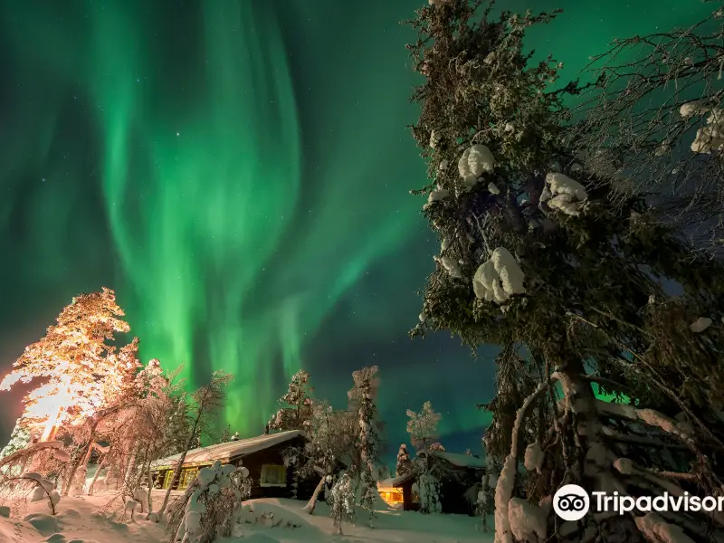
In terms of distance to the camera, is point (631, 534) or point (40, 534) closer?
point (631, 534)

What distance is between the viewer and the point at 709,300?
5.08 meters

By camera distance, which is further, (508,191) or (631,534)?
(508,191)

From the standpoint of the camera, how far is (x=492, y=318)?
24.2 ft

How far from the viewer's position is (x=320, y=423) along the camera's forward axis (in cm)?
2727

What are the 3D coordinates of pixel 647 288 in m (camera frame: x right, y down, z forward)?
(4.28, 0.25, 5.63)

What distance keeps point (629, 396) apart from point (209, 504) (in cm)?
1269

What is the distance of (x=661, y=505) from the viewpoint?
5050mm

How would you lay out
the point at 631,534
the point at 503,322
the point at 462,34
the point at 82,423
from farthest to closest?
the point at 82,423
the point at 462,34
the point at 503,322
the point at 631,534

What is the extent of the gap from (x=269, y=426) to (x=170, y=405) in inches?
687

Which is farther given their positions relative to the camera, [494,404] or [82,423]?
[82,423]

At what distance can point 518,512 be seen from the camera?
4.99m

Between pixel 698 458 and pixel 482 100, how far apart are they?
7.47 m

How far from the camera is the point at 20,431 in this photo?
35978 millimetres

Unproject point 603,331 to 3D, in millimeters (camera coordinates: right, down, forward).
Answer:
(3618, 902, 5613)

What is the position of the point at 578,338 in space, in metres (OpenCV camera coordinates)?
(3.41, 1.05, 5.87)

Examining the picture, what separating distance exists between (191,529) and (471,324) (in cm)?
1100

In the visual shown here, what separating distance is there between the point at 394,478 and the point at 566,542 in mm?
39080

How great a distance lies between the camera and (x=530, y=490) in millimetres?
5985

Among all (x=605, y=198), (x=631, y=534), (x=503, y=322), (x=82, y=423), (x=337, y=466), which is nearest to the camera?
(x=631, y=534)

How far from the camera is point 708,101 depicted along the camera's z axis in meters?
3.51

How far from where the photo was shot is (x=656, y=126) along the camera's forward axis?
3793 mm

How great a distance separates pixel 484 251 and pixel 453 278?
109 cm
